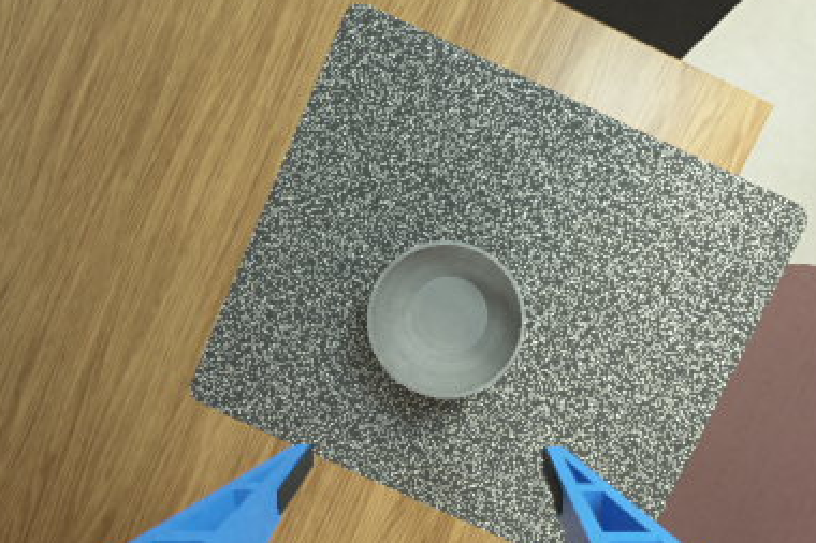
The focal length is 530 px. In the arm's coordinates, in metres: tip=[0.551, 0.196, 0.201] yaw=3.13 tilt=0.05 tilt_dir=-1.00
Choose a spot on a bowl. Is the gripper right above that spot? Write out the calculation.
Bowl: pixel (445, 318)
Spot straight below the gripper: (462, 324)
Gap right in the picture ≈ -0.014 m
Gap up in the picture ≈ 0.005 m
Picture right, in the arm's axes = (cos(yaw), sin(yaw)) = (cos(3.13), sin(3.13)) = (-1.000, 0.012)
Picture up, in the arm's axes = (-sin(yaw), cos(yaw)) = (-0.012, -1.000)
Move = gap right · picture right + gap up · picture up = -0.014 · (-1.000, 0.012) + 0.005 · (-0.012, -1.000) = (0.014, -0.005) m
Target = tip + move = (0.551, 0.196) + (0.014, -0.005) = (0.565, 0.191) m
Distance to move = √(0.014² + (-0.005)²) = 0.015 m
Lined up (within 0.02 m)? 0.015 < 0.02, so yes
